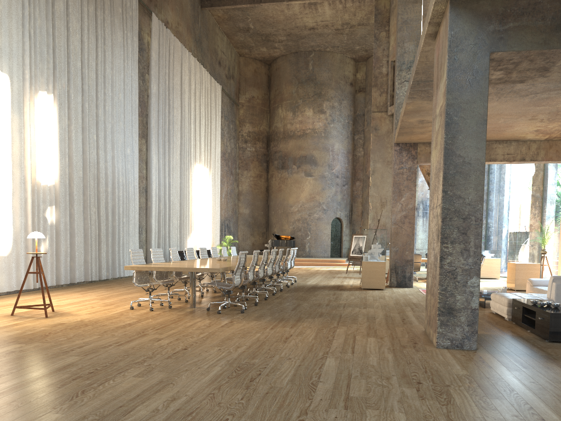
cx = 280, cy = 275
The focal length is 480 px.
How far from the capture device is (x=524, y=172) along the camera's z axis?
1867cm

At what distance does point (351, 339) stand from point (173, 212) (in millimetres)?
13388

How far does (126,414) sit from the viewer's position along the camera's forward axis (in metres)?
3.27

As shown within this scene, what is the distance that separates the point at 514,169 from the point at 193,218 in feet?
102

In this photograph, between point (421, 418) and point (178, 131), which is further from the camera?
point (178, 131)

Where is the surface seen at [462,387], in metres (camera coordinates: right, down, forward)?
(1.52, 0.93, 4.01)

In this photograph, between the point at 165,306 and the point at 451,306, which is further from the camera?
the point at 165,306

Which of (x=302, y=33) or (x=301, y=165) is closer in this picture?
(x=302, y=33)

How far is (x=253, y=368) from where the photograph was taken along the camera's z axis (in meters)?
4.52

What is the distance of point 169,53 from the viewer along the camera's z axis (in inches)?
681

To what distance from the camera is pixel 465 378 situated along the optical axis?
4.27m

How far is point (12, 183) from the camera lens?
9836 mm

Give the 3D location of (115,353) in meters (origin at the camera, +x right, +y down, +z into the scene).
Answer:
(-1.71, 0.81, 5.00)

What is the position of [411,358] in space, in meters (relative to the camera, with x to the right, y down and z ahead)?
(1.35, 0.86, 4.98)

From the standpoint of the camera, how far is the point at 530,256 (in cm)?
5645

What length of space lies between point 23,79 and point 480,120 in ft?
30.7

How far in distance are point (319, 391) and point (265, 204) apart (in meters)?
25.5

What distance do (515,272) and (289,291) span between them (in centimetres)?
597

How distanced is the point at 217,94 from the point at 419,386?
70.6ft

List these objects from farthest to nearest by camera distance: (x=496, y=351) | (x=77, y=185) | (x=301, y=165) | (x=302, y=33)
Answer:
(x=301, y=165), (x=302, y=33), (x=77, y=185), (x=496, y=351)

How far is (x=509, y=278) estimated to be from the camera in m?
13.0

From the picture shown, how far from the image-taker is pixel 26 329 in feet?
20.5

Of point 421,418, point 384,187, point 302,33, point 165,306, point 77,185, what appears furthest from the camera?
point 302,33
